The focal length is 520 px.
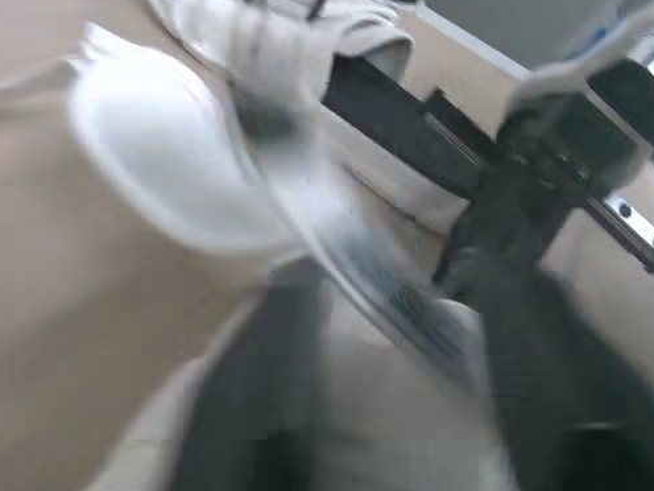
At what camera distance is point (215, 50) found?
11.29 inches

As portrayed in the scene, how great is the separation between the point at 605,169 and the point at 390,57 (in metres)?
0.16

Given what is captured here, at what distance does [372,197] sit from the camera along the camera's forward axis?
0.910 ft

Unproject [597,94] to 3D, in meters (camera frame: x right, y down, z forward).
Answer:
(0.101, -0.057, 0.188)

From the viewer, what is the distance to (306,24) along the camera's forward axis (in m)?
0.27

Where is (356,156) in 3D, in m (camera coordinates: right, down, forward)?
(0.016, -0.047, 0.274)

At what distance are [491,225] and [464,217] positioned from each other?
0.039ft

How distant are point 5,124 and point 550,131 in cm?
20.1

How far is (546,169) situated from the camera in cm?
19.8

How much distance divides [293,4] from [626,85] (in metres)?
0.17

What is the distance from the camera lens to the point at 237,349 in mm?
74

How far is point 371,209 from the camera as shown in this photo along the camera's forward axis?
0.27 metres

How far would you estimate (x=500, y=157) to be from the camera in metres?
0.22

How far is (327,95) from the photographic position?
0.922 ft

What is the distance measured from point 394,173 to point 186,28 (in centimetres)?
13.9

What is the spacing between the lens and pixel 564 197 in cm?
20.1

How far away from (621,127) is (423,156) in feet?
0.31

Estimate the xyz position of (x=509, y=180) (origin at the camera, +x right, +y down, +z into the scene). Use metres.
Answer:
(0.072, -0.026, 0.202)
